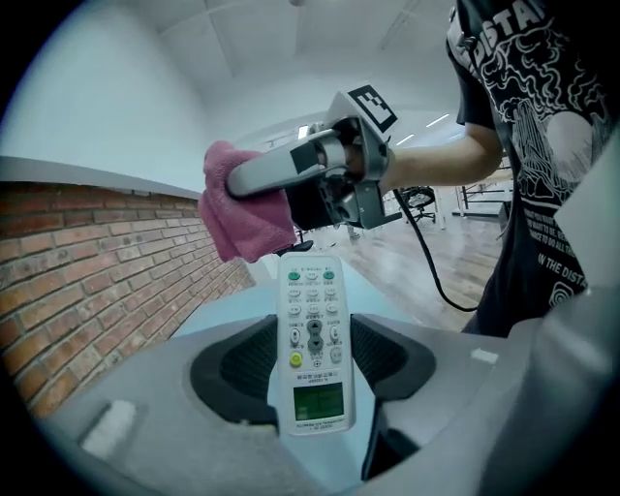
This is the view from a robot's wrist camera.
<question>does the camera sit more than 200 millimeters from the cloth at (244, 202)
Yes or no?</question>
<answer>no</answer>
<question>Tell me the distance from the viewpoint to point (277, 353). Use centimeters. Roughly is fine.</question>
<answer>8 centimeters</answer>
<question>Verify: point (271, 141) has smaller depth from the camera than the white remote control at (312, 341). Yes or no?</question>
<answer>no</answer>
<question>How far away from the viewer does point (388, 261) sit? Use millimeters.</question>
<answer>1871 millimeters</answer>
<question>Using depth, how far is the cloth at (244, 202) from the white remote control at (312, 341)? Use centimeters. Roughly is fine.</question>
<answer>11 centimeters</answer>
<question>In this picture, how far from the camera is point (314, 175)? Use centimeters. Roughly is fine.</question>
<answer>12 centimeters</answer>
